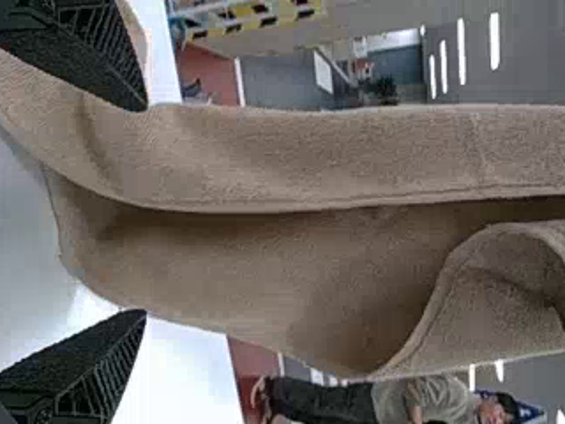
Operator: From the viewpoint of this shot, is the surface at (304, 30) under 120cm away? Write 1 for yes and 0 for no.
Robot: 0
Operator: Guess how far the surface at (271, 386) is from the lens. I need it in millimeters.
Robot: approx. 2723mm
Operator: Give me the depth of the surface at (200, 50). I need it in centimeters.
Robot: approx. 231.4cm
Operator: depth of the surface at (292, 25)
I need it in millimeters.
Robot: approx. 2058mm
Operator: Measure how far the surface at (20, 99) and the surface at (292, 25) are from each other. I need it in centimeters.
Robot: approx. 206.1cm
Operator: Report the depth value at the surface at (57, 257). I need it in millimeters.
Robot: approx. 276mm
